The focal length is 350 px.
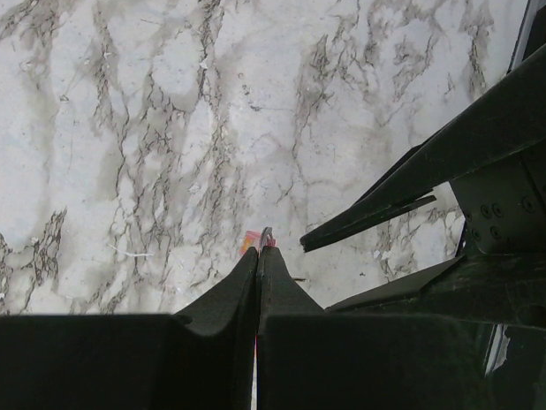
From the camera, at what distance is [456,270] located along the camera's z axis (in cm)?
13.2

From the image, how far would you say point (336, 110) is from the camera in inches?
13.99

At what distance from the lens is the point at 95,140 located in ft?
1.059

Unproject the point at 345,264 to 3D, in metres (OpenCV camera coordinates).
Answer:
(0.072, 0.059, 0.341)

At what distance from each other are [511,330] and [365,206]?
33.4 centimetres

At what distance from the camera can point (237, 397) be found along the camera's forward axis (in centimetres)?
6.5

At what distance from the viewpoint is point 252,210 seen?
1.098ft

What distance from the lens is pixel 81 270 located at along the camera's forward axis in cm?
31.0

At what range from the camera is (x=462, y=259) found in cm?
14.4

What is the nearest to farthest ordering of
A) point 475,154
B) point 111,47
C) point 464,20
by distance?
1. point 475,154
2. point 111,47
3. point 464,20

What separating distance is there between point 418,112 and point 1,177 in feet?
1.338

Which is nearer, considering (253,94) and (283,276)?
(283,276)

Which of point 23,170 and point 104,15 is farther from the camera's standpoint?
point 104,15

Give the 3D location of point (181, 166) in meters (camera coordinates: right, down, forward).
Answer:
(-0.087, -0.036, 0.330)

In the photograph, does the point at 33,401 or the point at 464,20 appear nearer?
the point at 33,401

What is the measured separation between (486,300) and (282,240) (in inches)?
9.21

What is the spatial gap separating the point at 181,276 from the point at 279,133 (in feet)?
0.545

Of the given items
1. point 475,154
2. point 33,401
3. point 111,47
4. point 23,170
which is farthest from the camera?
point 111,47

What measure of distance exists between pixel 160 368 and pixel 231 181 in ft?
1.007

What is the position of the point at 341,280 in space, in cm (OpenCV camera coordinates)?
(6.8, 7.5, 33.9)

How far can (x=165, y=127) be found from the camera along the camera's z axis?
0.332 meters

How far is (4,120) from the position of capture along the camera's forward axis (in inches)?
12.38
